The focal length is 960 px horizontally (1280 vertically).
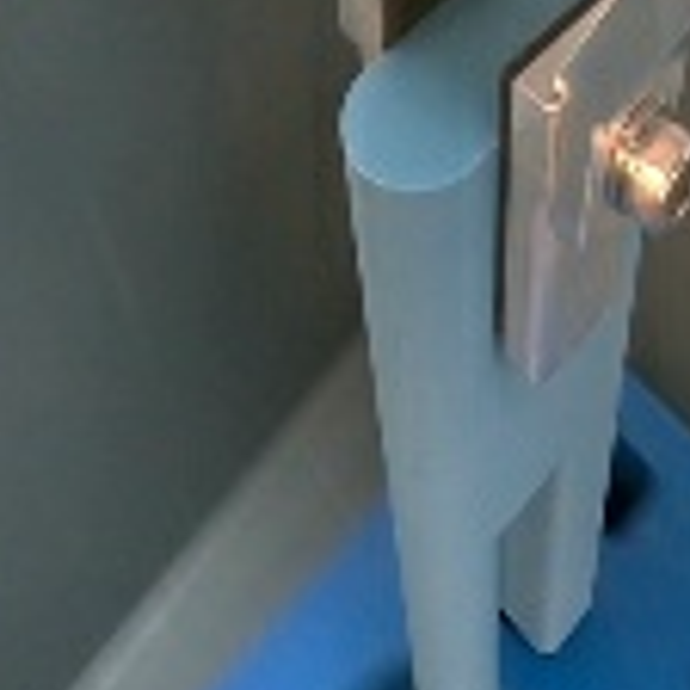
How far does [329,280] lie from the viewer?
0.344 m

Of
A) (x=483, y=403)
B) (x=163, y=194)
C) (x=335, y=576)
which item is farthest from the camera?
(x=163, y=194)

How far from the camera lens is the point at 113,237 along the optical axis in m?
0.285

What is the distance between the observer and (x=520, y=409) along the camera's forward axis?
0.520ft

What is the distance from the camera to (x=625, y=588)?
25.1 centimetres

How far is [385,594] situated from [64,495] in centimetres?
10.1

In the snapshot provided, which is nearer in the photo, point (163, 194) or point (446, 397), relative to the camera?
point (446, 397)

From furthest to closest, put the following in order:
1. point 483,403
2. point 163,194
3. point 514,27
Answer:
point 163,194
point 483,403
point 514,27

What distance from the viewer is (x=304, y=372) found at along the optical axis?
346 millimetres

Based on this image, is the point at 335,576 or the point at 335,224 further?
the point at 335,224

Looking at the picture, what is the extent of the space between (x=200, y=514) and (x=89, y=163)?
0.100 m

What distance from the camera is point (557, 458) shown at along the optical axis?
0.579 feet

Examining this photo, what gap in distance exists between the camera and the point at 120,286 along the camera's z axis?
0.952 ft

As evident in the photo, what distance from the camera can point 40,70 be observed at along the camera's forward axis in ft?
0.852

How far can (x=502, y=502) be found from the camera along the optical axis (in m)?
0.170

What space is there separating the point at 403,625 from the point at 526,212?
0.503ft

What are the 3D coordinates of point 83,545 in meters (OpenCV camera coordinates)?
(-0.080, 0.047, 0.303)

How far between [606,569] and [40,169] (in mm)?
172

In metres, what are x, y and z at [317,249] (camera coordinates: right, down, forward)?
(-0.009, -0.024, 0.337)

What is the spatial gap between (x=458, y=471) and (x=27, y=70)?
156 mm

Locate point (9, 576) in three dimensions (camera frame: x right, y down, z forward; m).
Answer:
(-0.098, 0.051, 0.289)
